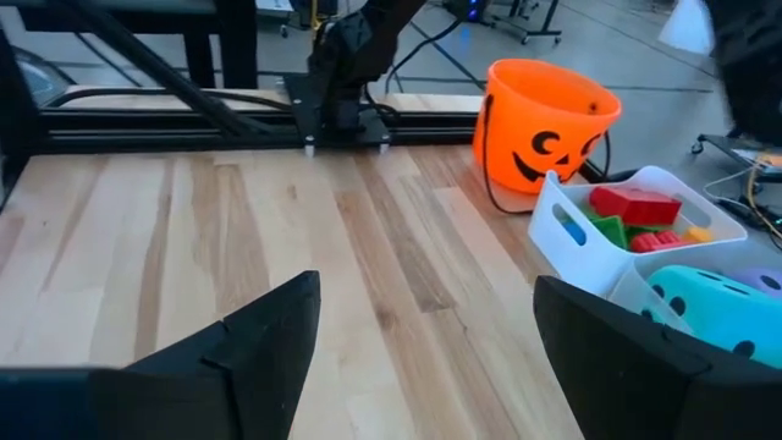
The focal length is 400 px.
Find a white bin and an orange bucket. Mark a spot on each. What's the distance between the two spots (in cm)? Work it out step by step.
White bin: pixel (590, 264), depth ~ 39.8 cm
Orange bucket: pixel (550, 110), depth ~ 45.7 cm
Gap in the image plane ~ 17.2 cm
Depth gap = 45.7 - 39.8 = 5.9 cm
Straight-line distance = sqrt(gap in the image plane**2 + depth gap**2) = sqrt(17.2**2 + 5.9**2) = 18.2 cm
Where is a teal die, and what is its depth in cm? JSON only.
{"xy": [731, 315], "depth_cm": 30.5}
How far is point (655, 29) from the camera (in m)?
5.142
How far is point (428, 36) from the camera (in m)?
4.077
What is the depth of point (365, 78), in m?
0.512
